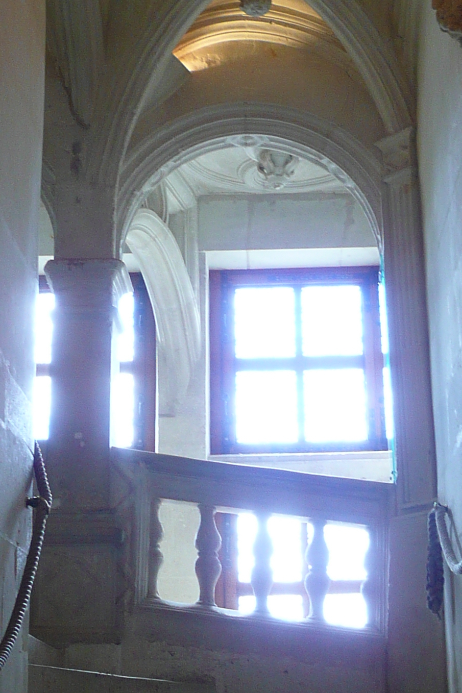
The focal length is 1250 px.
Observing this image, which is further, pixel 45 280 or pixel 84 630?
pixel 45 280

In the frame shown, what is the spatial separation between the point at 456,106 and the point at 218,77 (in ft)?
8.75

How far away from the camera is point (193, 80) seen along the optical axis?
7.02 m

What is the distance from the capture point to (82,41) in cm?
633

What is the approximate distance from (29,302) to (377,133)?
10.2 ft

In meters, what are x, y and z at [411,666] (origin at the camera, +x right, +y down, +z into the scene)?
(0.76, 1.36, 5.18)

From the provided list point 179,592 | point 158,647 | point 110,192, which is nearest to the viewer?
point 158,647

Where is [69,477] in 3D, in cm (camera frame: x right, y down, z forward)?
(-76, 62, 585)

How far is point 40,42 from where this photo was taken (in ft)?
13.6

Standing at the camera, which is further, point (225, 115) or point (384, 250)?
point (225, 115)

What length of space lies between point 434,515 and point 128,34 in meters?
2.99

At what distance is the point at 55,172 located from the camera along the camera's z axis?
21.1 ft

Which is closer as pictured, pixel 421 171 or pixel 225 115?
pixel 421 171

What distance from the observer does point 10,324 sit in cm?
356

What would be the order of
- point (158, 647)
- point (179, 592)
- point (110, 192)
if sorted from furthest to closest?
point (179, 592)
point (110, 192)
point (158, 647)

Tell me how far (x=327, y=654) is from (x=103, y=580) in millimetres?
1062

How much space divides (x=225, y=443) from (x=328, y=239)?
179cm

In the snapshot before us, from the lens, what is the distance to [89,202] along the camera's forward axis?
6.41 m

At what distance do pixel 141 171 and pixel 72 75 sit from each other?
679 millimetres

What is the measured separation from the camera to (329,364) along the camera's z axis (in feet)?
33.2

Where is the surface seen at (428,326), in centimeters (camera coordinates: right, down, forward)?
(86, -9, 543)

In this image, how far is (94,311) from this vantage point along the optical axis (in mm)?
6229

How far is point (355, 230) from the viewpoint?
973 cm
